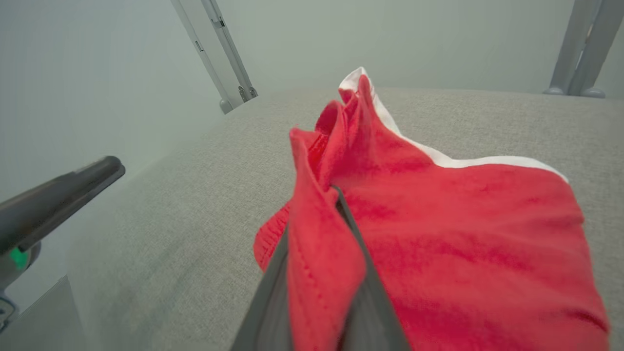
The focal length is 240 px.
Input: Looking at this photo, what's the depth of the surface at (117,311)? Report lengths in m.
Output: 0.218 m
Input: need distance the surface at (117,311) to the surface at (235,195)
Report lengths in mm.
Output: 153 mm
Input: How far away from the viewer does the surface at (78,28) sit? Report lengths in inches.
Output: 23.2 in
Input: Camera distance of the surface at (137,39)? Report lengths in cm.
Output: 70.8 cm
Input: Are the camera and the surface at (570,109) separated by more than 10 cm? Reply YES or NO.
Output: YES
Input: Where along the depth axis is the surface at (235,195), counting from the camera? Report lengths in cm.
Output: 27.2 cm
